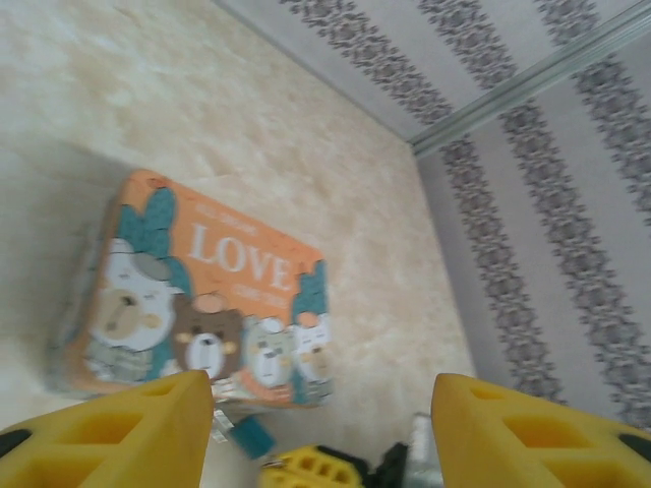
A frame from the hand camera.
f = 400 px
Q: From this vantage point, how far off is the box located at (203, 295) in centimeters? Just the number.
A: 24.5
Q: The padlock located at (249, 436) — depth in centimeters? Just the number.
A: 25.1
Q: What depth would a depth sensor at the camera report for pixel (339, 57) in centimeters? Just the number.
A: 66.5
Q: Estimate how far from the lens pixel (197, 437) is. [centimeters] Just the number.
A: 8.5
